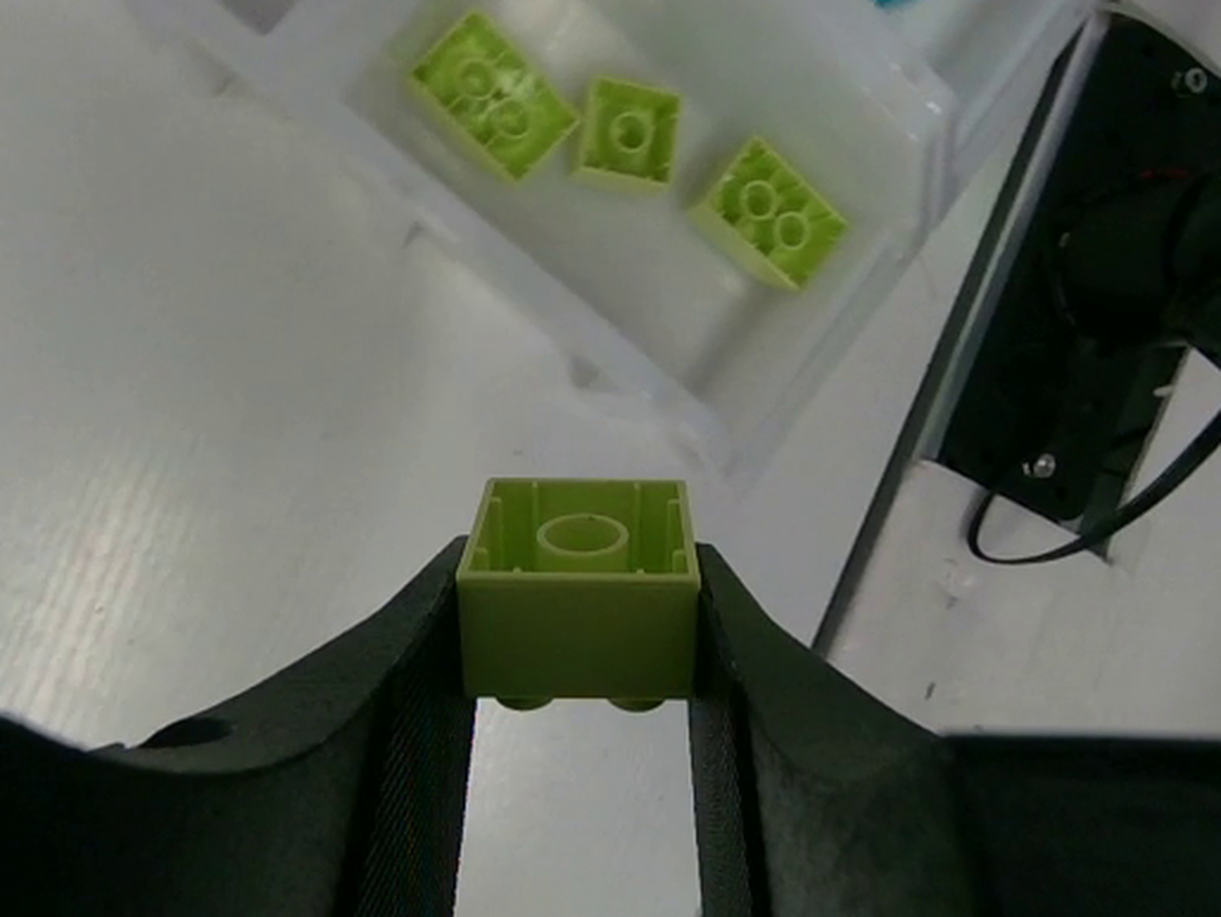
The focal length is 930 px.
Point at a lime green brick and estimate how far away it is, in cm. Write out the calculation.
Location: (580, 609)
Endpoints: (459, 592), (699, 592)
Span in the image = 699 - 459 = 240 px
Actual span ≈ 3.2 cm
Depth = focal length · actual span / span in the image = 930 · 3.2 / 240 = 12.4 cm
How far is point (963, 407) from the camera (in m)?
0.362
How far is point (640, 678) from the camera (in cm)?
12.7
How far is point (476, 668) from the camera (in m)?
0.126
